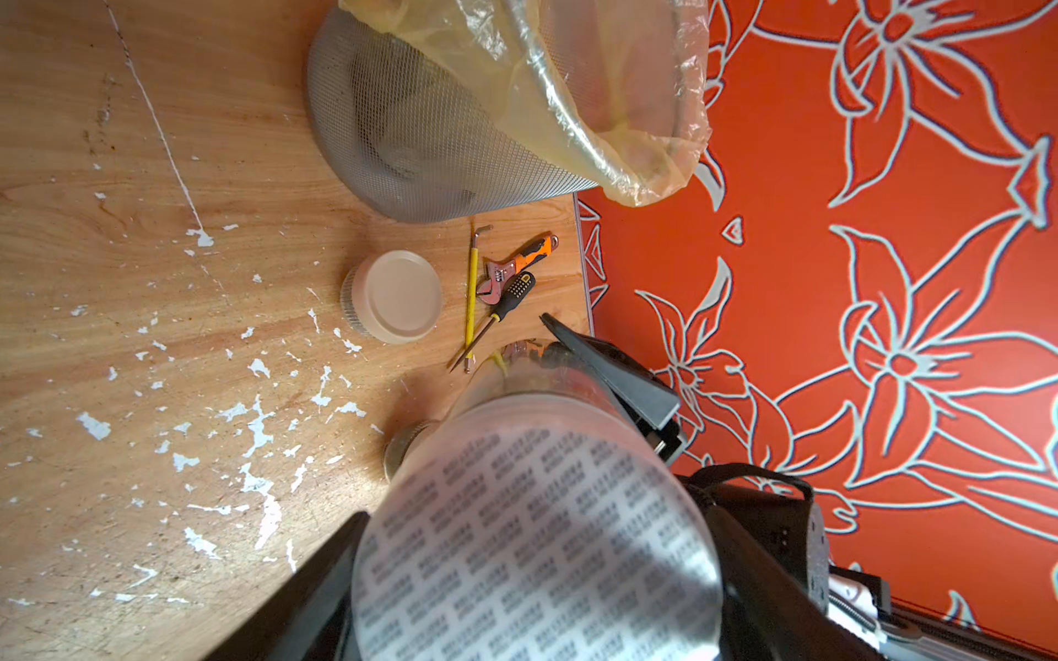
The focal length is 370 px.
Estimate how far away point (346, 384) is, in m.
0.38
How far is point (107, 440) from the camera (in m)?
0.26
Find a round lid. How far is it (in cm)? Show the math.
Pixel: (402, 283)
Opposite edges: (390, 343), (412, 252)
Size in pixels = √((412 − 390)² + (343 − 252)²) = 94 px
True size ≈ 8.3 cm
Distance = focal length × true size / size in pixels = 370 × 8.3 / 94 = 32.7 cm
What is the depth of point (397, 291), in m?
0.34
